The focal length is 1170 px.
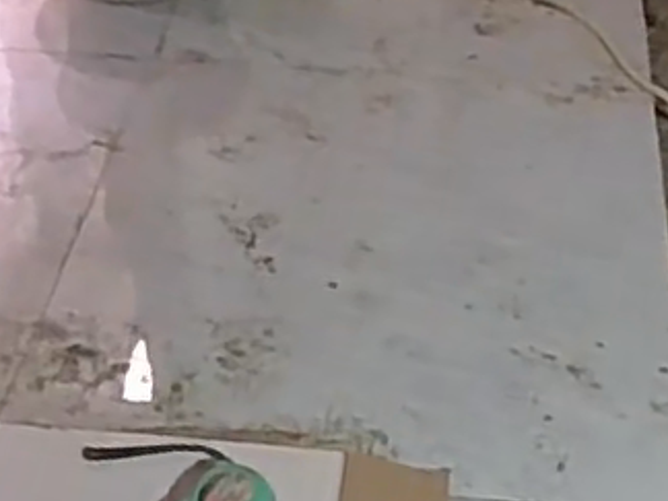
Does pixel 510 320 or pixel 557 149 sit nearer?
pixel 510 320

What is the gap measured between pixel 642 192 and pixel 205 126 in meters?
0.496

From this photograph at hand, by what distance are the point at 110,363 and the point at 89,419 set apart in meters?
0.064

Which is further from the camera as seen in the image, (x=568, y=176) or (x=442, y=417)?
(x=568, y=176)

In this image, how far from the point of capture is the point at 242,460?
962 millimetres

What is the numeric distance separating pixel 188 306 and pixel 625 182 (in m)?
0.476

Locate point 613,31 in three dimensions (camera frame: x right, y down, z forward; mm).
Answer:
(354, -277, 1471)

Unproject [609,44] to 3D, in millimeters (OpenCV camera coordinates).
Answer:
(343, -257, 1447)

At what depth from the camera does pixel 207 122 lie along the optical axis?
4.440 feet

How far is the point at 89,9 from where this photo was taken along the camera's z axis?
1.528m

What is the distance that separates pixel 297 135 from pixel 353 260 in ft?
0.742

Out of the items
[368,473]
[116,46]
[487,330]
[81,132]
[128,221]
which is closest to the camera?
[368,473]

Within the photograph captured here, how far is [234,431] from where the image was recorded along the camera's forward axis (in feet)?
3.305

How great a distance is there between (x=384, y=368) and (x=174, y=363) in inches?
7.54

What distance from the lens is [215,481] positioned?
91.2 cm

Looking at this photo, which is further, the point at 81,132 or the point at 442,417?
the point at 81,132

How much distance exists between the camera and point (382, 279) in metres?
1.147

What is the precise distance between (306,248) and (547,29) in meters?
0.493

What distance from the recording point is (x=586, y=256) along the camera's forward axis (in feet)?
3.752

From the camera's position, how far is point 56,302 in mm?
1137

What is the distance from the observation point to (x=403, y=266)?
3.774 ft

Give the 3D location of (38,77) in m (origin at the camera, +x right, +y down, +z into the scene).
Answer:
(-0.355, -0.208, 1.425)

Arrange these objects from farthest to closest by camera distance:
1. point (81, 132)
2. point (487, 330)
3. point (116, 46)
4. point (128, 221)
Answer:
point (116, 46)
point (81, 132)
point (128, 221)
point (487, 330)
